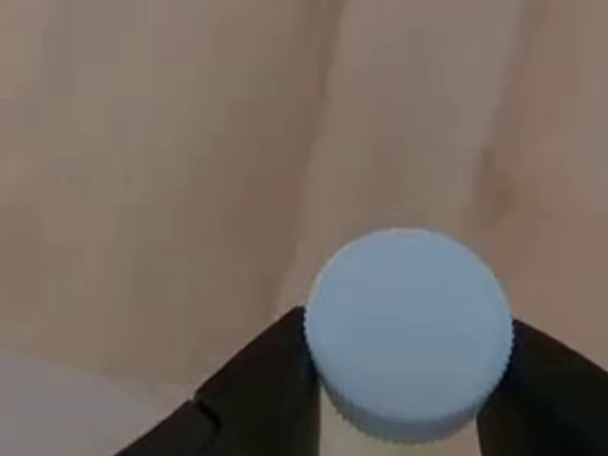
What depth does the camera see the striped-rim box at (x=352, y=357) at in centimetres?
Not found
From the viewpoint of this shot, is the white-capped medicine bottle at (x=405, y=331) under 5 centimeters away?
No
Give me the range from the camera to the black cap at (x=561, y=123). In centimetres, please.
Can't see any black cap
